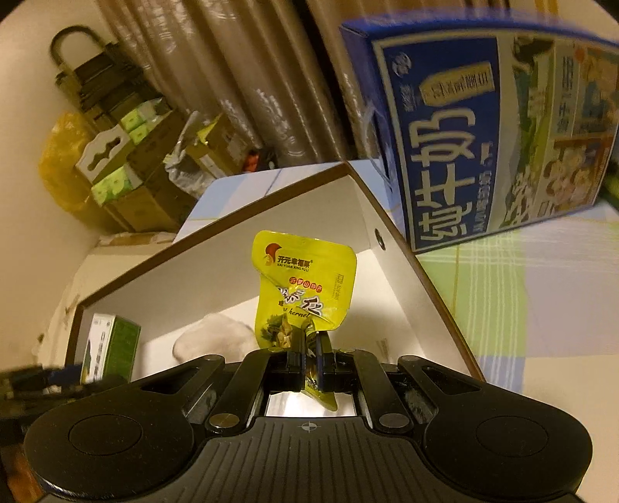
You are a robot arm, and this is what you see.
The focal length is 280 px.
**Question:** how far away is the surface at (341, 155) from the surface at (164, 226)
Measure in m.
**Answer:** 0.92

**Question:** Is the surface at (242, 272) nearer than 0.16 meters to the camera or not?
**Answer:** No

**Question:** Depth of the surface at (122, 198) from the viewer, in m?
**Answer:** 0.94

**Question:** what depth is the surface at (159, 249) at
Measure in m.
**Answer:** 1.01

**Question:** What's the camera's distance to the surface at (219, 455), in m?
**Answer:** 0.05

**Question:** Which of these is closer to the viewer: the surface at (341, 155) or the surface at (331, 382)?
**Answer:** surface at (331, 382)

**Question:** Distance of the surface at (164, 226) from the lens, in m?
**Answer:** 1.07

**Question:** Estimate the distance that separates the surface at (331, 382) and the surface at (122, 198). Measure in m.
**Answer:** 1.17

